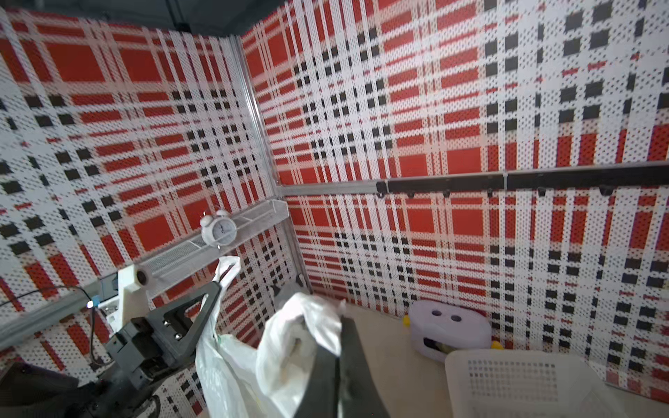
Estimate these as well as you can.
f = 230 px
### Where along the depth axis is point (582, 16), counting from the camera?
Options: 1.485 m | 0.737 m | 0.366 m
0.366 m

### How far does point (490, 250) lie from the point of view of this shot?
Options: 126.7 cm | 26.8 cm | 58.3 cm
58.3 cm

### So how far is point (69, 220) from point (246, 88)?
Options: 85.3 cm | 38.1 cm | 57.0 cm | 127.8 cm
57.0 cm

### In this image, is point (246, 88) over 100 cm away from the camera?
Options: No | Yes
No

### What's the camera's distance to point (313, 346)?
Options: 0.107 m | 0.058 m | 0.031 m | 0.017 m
0.107 m

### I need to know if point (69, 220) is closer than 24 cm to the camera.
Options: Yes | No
No

